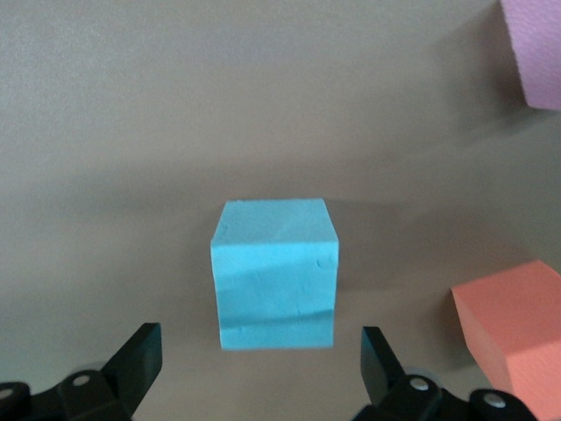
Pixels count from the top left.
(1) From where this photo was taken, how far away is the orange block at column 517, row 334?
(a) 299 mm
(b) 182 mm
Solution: (b)
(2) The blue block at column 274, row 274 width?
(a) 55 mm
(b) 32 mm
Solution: (a)
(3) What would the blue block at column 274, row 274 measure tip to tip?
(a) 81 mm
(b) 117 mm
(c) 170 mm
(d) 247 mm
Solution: (a)
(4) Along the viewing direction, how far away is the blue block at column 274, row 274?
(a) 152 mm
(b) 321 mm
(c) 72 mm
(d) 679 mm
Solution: (a)
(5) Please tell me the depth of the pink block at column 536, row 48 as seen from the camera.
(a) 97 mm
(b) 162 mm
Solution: (b)
